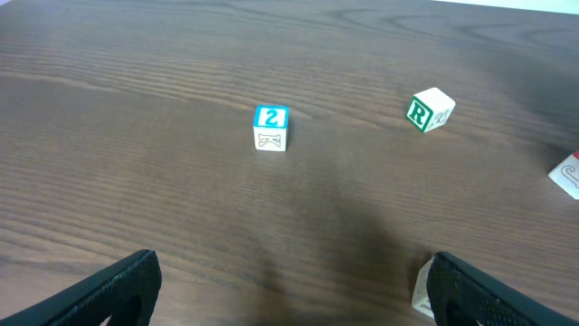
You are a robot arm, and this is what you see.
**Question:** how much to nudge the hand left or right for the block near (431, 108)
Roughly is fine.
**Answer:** Just about 0.13 metres right.

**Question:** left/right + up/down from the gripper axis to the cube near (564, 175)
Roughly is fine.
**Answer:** You'd move 0.25 metres right and 0.05 metres down.

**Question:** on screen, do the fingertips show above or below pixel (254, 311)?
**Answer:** In the photo, the fingertips are above pixel (254, 311).

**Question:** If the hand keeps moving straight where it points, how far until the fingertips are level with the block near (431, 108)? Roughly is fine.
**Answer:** The block near (431, 108): 0.21 metres.

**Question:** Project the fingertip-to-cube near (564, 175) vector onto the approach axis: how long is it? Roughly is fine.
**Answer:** 0.16 metres from the fingertips.

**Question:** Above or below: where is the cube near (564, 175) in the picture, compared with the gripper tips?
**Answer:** In the picture, the cube near (564, 175) is above the gripper tips.

